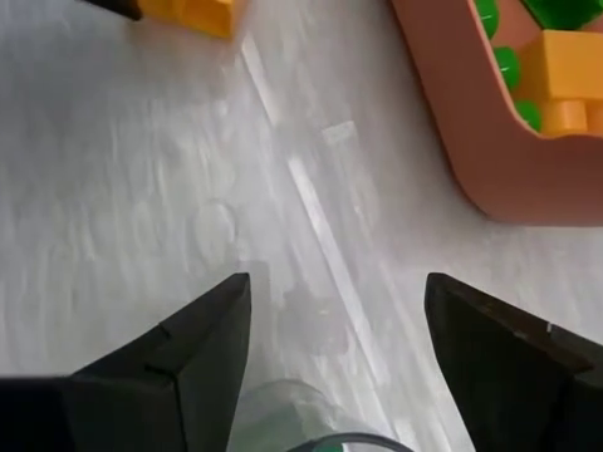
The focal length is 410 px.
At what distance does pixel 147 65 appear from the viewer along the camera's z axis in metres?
0.23

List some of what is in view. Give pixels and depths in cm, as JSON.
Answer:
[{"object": "orange brick", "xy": [591, 68], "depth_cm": 22.4}]

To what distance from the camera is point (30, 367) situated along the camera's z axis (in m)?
0.19

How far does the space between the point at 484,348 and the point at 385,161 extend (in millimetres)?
171

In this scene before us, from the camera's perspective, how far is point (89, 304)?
7.92 inches

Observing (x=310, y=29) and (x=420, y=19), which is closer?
(x=420, y=19)

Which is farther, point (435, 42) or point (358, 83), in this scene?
point (358, 83)

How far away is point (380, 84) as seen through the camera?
0.24 meters

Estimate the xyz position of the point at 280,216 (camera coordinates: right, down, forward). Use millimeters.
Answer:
(-11, -5, 223)

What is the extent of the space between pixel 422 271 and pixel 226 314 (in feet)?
0.56

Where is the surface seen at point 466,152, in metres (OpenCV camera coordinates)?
(0.082, -0.037, 0.205)

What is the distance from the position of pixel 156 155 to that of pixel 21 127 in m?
0.07

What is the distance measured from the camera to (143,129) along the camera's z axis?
21.9 centimetres

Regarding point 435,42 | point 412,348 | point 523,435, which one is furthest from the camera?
point 412,348

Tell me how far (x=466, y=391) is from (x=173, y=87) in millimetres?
208

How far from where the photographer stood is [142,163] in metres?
0.22

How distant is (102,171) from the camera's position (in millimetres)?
212

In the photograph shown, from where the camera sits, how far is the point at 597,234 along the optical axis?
25.0 centimetres
